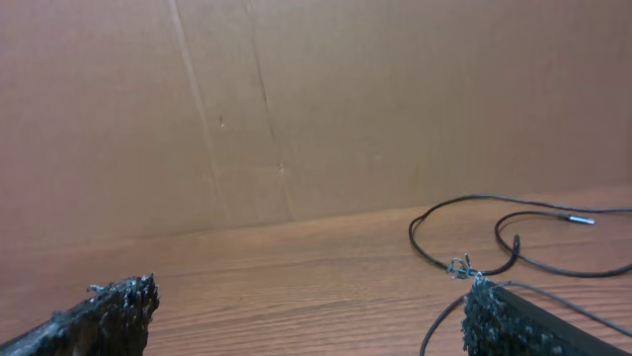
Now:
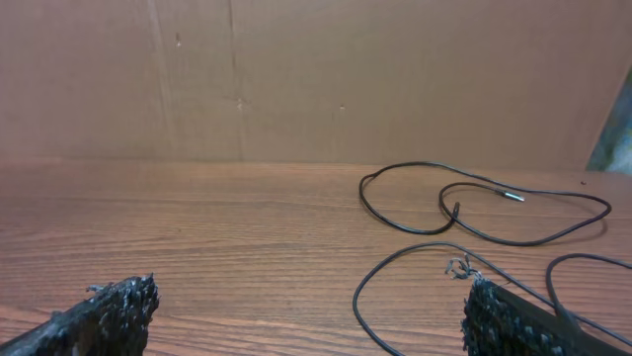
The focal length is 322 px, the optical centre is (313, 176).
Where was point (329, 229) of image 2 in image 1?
[384, 281]
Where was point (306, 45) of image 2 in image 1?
[335, 106]
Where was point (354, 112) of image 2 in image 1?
[391, 158]
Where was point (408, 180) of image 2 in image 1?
[459, 217]
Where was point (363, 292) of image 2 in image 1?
[430, 346]
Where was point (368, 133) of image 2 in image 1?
[409, 175]
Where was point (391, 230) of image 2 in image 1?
[449, 275]
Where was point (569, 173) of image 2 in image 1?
out of view
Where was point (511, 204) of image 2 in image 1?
[579, 229]
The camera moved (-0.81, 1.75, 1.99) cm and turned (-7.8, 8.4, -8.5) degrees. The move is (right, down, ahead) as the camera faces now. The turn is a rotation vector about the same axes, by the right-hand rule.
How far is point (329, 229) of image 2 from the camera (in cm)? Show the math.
Same point in image 1: (384, 281)
Lens distortion: small
Corrected for the turn = (384, 281) rotated by (7.8, -8.4, 8.5) degrees = (322, 238)
Parallax in y = 238 - 229 = 9 px, too small to triangulate
Depth by eye ~ 43.4 cm
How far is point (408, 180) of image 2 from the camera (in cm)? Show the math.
Same point in image 1: (459, 217)
Lens distortion: small
Corrected for the turn = (459, 217) rotated by (7.8, -8.4, 8.5) degrees = (400, 188)
Parallax in x = 400 - 408 = -8 px, too small to triangulate
Depth by eye ~ 56.9 cm
